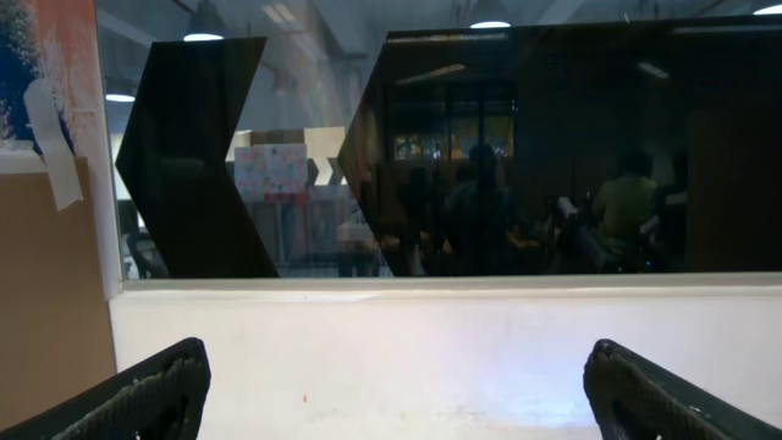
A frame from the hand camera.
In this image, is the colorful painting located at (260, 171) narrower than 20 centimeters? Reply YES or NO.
YES
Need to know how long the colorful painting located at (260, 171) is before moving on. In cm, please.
The estimate for the length of the colorful painting located at (260, 171) is 13.4 centimeters.
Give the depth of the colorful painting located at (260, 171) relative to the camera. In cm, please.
In camera coordinates, the colorful painting located at (260, 171) has a depth of 71.1 centimeters.
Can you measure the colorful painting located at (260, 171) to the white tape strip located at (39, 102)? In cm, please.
A string stretched from the colorful painting located at (260, 171) to the white tape strip located at (39, 102) would measure 32.6 centimeters.
